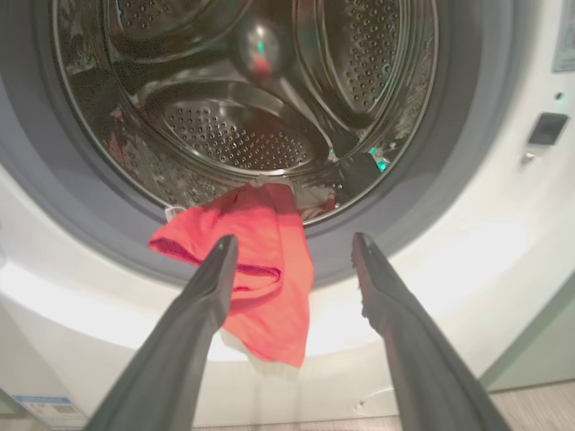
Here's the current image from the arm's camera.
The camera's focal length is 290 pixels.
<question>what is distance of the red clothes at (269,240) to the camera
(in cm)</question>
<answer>Depth: 27.9 centimetres.</answer>
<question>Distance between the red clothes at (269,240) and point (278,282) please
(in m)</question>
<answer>About 0.045 metres apart.</answer>
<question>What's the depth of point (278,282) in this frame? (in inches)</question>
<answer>9.8 inches, roughly.</answer>
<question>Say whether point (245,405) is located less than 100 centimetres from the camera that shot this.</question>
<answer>Yep.</answer>
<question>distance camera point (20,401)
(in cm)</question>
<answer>About 38.2 centimetres from the camera.</answer>
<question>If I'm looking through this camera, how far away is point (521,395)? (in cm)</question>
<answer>50.5 centimetres, roughly.</answer>
